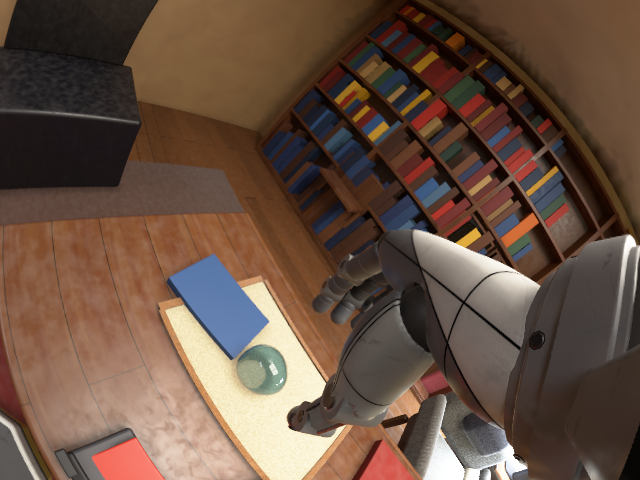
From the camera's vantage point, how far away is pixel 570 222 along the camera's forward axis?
5.488ft

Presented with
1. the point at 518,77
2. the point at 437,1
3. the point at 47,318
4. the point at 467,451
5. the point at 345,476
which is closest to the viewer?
the point at 47,318

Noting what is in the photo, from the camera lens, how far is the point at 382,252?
0.401 ft

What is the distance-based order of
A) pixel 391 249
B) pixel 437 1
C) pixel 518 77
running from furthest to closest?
pixel 437 1
pixel 518 77
pixel 391 249

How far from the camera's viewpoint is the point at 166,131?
2119 mm

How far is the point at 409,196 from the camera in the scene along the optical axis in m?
2.35

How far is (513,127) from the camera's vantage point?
1876 millimetres

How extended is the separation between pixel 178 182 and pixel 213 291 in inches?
63.38

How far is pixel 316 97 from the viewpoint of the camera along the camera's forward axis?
272.5 cm

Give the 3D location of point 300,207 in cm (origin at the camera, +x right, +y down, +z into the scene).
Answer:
(-21.5, -35.8, 290.3)

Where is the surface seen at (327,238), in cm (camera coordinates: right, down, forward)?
(7.8, -1.6, 276.3)

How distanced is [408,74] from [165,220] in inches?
107.97

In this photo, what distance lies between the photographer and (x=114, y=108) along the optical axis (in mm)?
1035

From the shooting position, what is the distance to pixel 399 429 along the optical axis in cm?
191.7

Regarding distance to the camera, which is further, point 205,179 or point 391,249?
point 205,179

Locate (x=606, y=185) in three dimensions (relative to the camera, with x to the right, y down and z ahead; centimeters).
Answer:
(276.0, -52.5, 143.1)

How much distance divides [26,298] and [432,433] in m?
1.79

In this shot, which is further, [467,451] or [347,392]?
[467,451]

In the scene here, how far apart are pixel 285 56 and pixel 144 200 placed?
2.37 metres

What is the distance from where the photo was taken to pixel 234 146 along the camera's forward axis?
2.88 meters

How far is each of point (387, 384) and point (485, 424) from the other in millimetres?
1930

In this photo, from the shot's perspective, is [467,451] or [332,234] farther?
[332,234]

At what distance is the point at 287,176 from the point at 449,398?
271.3cm
